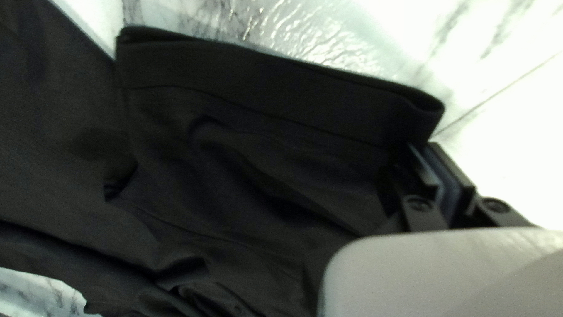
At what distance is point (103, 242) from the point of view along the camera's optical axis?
0.292 metres

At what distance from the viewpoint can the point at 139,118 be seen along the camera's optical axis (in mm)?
172

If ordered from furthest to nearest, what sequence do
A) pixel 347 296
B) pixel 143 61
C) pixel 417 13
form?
pixel 143 61
pixel 417 13
pixel 347 296

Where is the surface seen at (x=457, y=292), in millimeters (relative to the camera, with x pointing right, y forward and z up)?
(35, 64, -25)

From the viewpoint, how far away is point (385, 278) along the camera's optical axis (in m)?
0.067

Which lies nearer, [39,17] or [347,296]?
[347,296]

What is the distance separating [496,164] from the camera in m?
0.163

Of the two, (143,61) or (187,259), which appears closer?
(143,61)

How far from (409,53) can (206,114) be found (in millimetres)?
101

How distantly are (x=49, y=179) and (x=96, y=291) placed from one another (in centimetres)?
15.0

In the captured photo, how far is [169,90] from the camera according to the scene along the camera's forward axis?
0.159 m

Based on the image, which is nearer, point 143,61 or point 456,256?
point 456,256

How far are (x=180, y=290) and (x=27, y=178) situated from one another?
16.1 cm

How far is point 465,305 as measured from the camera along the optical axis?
6.1 cm

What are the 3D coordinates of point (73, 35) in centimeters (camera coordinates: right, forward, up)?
(-10.5, 15.8, 6.6)

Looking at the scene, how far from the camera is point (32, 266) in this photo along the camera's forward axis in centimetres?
35.5

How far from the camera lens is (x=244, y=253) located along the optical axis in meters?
0.234

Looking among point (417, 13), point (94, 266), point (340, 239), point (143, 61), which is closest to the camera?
point (417, 13)

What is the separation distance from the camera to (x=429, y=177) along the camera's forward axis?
0.391 feet

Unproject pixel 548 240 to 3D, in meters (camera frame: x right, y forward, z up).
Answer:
(0.063, 0.075, -0.018)

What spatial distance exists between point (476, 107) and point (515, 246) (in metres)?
0.091

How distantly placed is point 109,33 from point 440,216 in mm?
168

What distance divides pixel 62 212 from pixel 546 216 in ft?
1.153
